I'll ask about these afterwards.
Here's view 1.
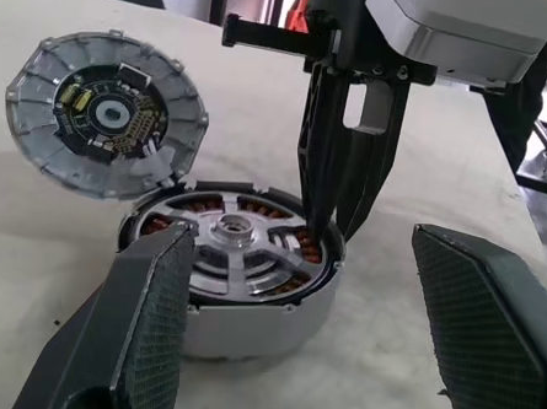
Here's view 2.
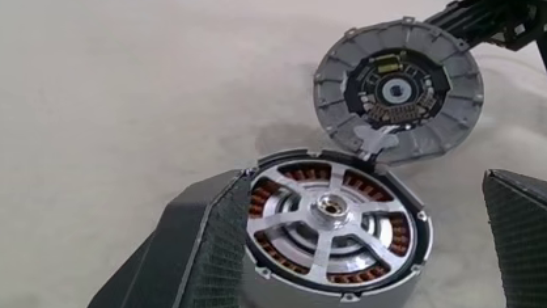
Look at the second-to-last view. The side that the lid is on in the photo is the left.
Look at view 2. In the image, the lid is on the right.
